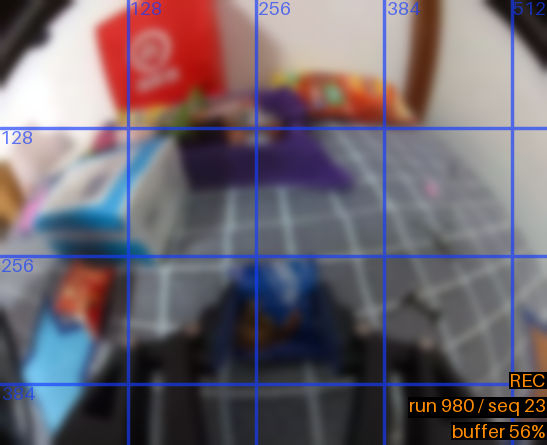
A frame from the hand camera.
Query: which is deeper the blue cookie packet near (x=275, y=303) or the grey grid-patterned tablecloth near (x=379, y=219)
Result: the grey grid-patterned tablecloth
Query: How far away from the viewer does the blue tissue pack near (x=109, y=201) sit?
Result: about 0.103 meters
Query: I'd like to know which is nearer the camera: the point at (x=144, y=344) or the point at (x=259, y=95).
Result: the point at (x=144, y=344)
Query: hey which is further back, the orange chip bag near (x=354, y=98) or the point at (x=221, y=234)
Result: the orange chip bag near (x=354, y=98)
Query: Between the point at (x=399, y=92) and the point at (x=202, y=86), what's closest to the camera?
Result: the point at (x=202, y=86)
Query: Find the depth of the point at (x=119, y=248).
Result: about 0.122 meters
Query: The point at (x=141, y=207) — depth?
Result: about 0.116 meters
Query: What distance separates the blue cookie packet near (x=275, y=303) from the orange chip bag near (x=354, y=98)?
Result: about 0.312 meters
